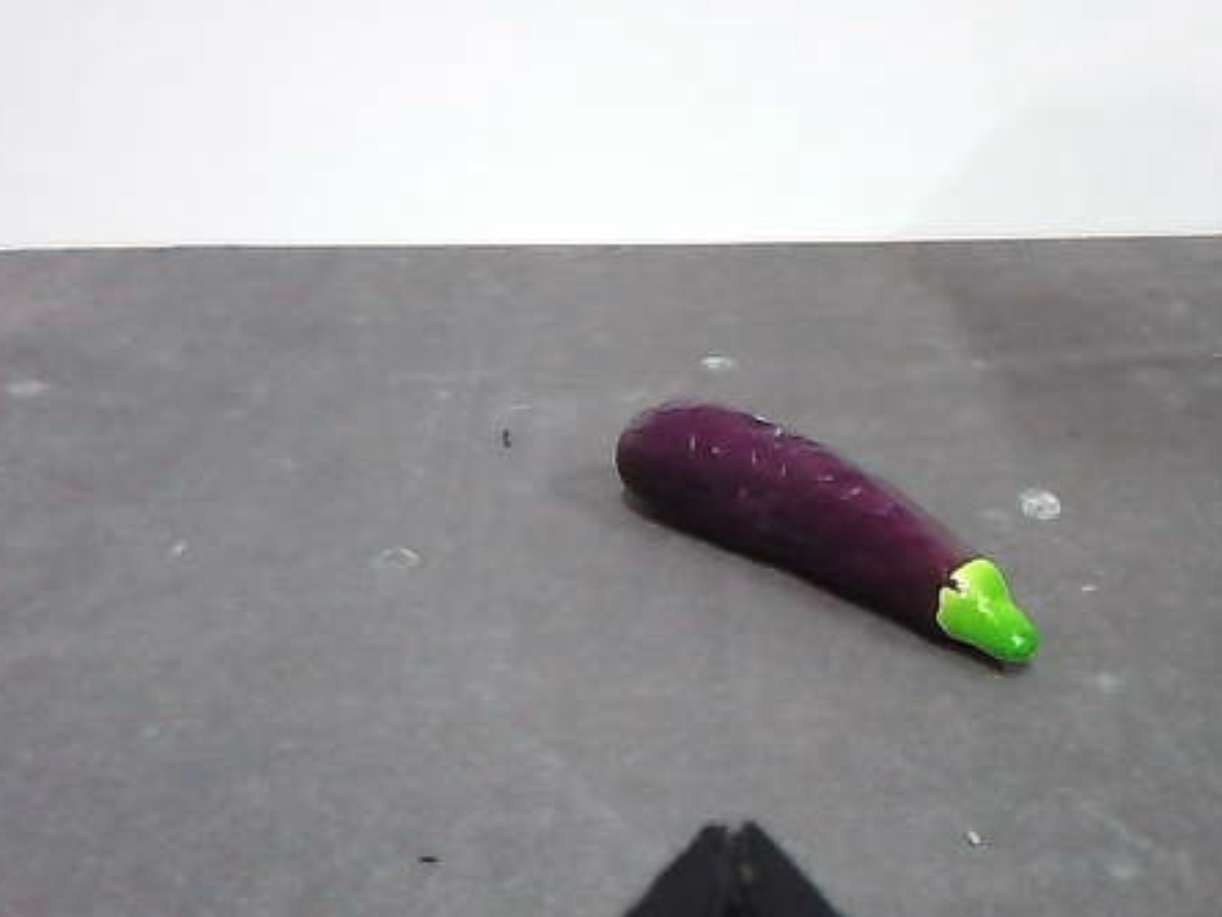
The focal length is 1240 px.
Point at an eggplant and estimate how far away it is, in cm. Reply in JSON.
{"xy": [729, 476], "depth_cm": 41.6}
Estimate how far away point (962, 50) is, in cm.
70.5
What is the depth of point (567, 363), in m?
0.579
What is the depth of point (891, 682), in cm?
36.8
